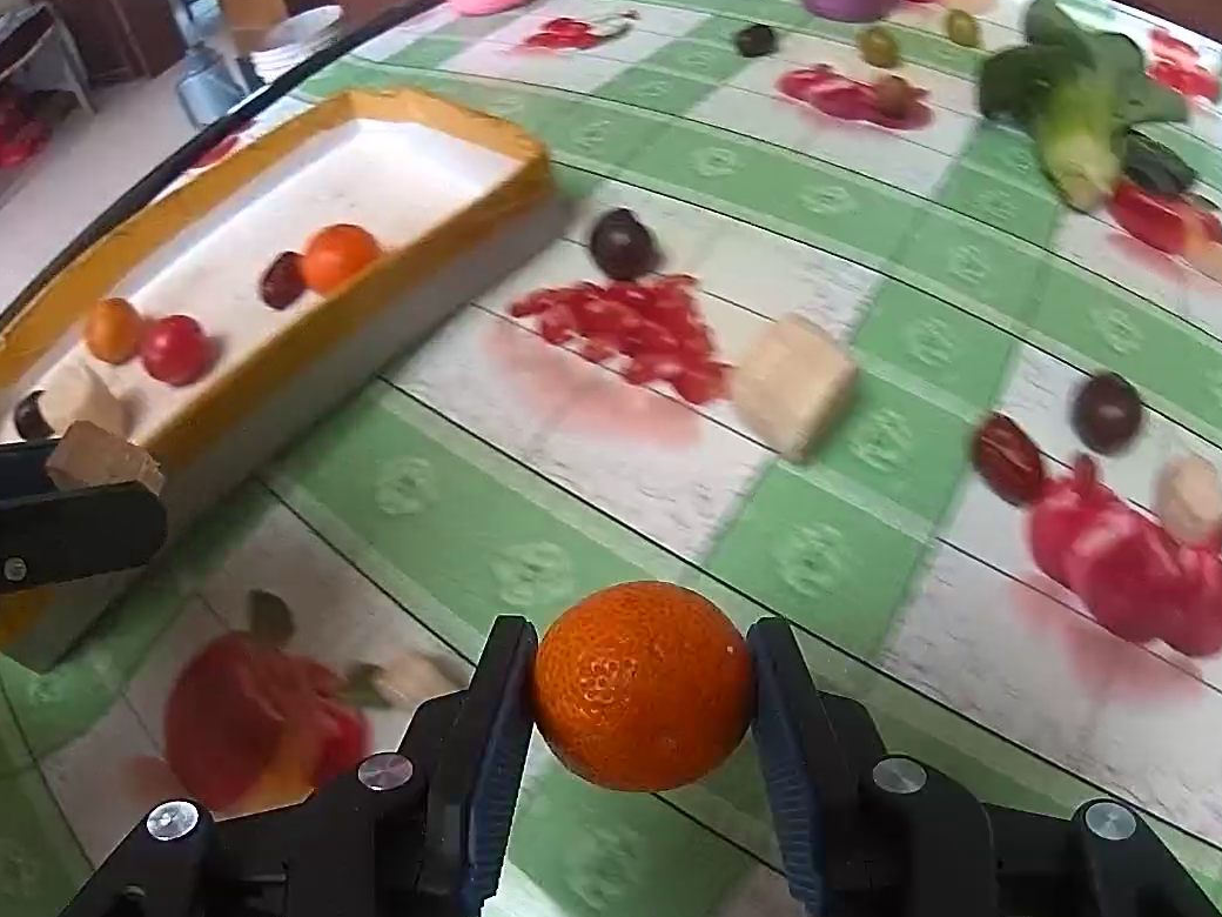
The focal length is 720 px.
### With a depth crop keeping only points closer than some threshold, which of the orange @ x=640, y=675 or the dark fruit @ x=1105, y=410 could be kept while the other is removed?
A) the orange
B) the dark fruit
A) the orange

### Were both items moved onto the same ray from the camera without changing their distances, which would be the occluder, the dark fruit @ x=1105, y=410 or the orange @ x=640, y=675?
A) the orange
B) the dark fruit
A) the orange

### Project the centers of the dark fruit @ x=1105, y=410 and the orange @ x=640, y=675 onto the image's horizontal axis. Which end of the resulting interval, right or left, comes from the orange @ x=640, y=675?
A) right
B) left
B) left

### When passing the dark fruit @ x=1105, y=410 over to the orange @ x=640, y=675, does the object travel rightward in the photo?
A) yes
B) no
B) no

